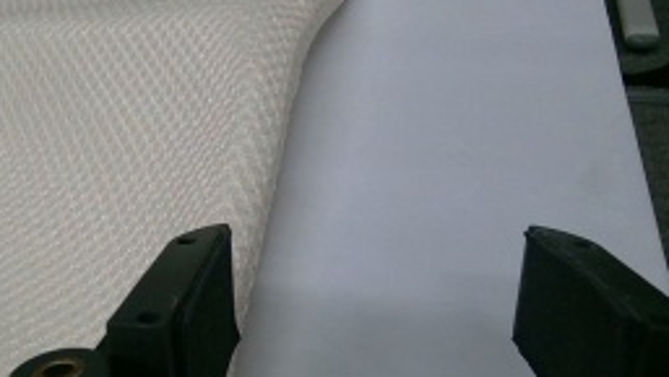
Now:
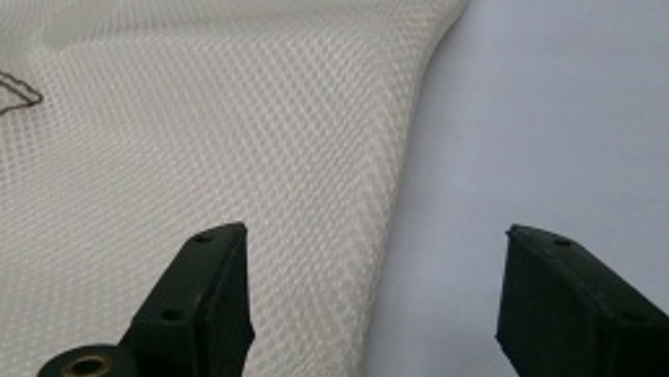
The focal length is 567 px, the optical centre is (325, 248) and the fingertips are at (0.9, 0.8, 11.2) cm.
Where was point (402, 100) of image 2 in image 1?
[275, 83]
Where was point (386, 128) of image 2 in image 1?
[256, 115]
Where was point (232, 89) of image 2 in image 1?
[89, 80]
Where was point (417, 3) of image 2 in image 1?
out of view
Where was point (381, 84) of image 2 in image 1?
[250, 66]
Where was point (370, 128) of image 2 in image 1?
[238, 115]
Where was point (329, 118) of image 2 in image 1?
[196, 107]
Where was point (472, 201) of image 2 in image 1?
[360, 192]
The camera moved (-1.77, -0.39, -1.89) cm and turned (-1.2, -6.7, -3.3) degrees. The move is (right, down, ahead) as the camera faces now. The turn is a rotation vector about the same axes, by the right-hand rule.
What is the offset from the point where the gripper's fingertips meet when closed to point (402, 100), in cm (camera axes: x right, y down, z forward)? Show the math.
In image 1: (275, 83)
Lens distortion: small
With the camera's turn undone = (275, 83) rotated by (1.2, 6.7, 3.3) degrees = (351, 70)
Disparity in x = 351 - 402 = -51 px
Pixels from centre = 351 - 325 = 26 px
Depth = (focal length * move right - pixels from centre * move ahead) / disparity = (567 * (-1.77) - 26 * (-1.89)) / (-51) = (-1003.59 - (-49.14)) / (-51) = -954.45 / (-51) = 18.7 cm
Right of the camera = (x - centre x) * depth / focal length = (402 - 325) * 18.7 / 567 = 2.5 cm
Down from the camera = (y - centre y) * depth / focal length = (100 - 248) * 18.7 / 567 = -4.9 cm
From the fingertips = (right, down, depth) - fingertips = (2.5, -4.9, 18.7) - (0.9, 0.8, 11.2) = (1.6, -5.7, 7.5) cm
Would the fingertips close on that exact spot? no
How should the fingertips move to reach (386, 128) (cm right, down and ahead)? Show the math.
In image 1: (256, 115)
Lens distortion: small
With the camera's turn undone = (256, 115) rotated by (1.2, 6.7, 3.3) degrees = (331, 101)
Disparity in x = 331 - 386 = -55 px
Pixels from centre = 331 - 325 = 6 px
Depth = (focal length * move right - pixels from centre * move ahead) / disparity = (567 * (-1.77) - 6 * (-1.89)) / (-55) = (-1003.59 - (-11.34)) / (-55) = -992.25 / (-55) = 18.0 cm
Right of the camera = (x - centre x) * depth / focal length = (386 - 325) * 18.0 / 567 = 1.9 cm
Down from the camera = (y - centre y) * depth / focal length = (128 - 248) * 18.0 / 567 = -3.8 cm
From the fingertips = (right, down, depth) - fingertips = (1.9, -3.8, 18.0) - (0.9, 0.8, 11.2) = (1.0, -4.6, 6.8) cm
Would the fingertips close on that exact spot? no
